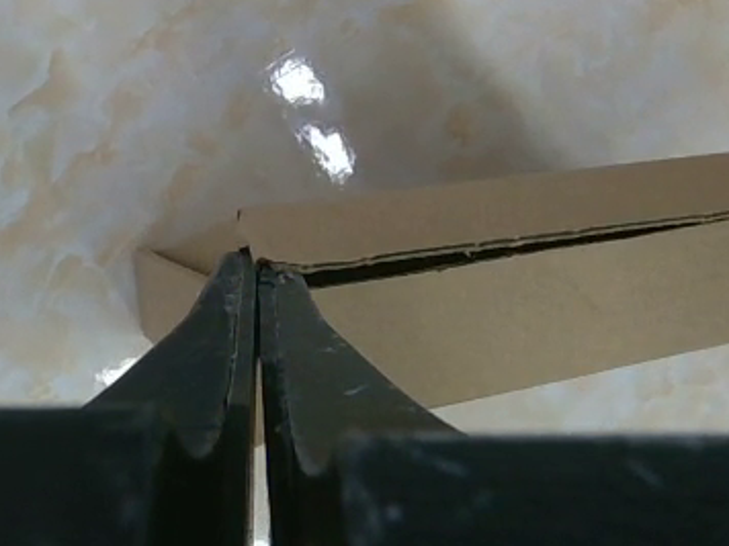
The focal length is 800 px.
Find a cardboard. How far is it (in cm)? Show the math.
Pixel: (484, 287)
Edge pixels: (514, 178), (539, 384)
Size in the image = √((539 - 514)² + (384 - 178)²) = 208 px
Actual size ≈ 4.5 cm
Depth = focal length · actual size / size in the image = 800 · 4.5 / 208 = 17.3 cm
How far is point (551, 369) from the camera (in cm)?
17.0
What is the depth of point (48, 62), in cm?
27.6
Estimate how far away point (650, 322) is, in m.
0.177
